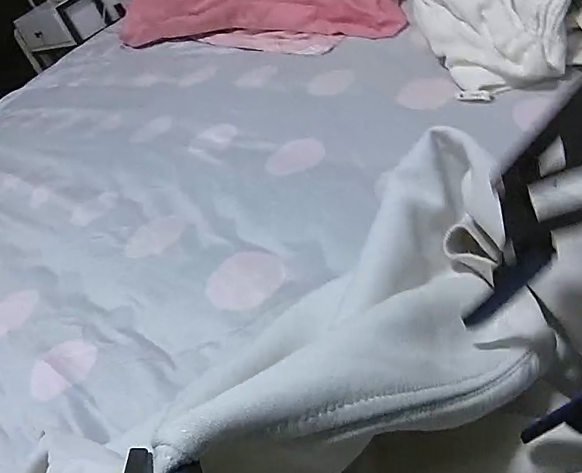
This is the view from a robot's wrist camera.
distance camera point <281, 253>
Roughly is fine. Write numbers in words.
Forty-nine centimetres.
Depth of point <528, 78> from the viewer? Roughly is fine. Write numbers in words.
Fifty-eight centimetres.
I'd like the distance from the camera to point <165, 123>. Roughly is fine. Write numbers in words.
Eighty-three centimetres.
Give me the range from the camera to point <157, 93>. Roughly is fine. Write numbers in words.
Ninety-six centimetres.
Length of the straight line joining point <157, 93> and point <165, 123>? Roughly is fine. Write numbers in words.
Sixteen centimetres.
